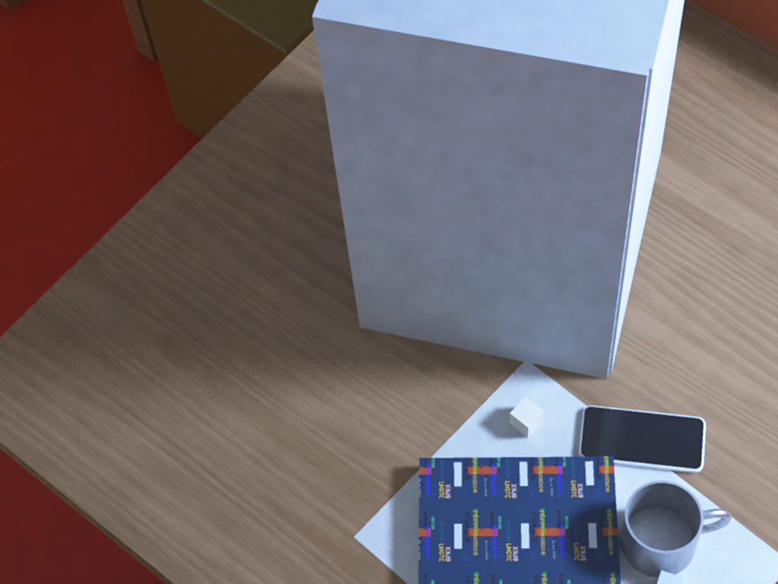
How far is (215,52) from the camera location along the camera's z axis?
9.176 ft

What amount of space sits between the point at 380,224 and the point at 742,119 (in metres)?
0.616

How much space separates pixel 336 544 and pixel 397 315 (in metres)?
0.288

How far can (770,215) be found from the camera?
206.5cm

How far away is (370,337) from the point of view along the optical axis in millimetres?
2011

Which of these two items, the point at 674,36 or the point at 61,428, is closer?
the point at 674,36

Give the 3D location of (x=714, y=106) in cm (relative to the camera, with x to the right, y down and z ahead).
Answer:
(43.6, -24.9, 215.4)

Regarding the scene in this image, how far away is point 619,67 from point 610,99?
4.5 cm

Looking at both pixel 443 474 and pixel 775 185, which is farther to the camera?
pixel 775 185

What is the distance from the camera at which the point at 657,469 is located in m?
1.900

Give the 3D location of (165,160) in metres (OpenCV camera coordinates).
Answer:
(-0.434, -0.254, 3.123)

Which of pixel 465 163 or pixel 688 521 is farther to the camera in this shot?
pixel 688 521

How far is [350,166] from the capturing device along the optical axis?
66.87 inches

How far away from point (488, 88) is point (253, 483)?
0.637 m

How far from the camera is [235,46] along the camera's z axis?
2.722 metres

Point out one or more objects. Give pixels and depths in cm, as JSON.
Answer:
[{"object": "mug", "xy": [665, 527], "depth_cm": 186.0}]

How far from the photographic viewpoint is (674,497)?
1.835 metres

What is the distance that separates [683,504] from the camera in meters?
1.835
